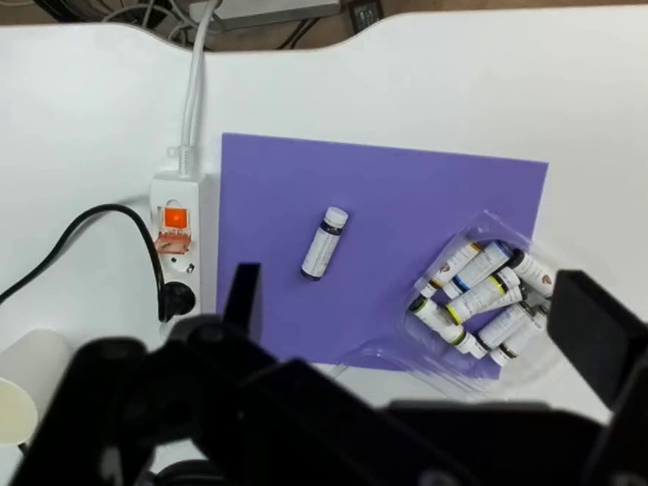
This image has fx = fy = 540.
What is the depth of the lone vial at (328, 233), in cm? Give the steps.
Actual size ~ 7.9 cm
Endpoints: (309, 277), (340, 208)
Size in the image = sqrt((340 - 309)**2 + (277 - 208)**2) = 76 px
Distance from the camera = focal length * actual size / size in the image = 540 * 7.9 / 76 = 56.1 cm
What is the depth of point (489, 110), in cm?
51.7
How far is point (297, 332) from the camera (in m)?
0.603
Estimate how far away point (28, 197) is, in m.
0.561
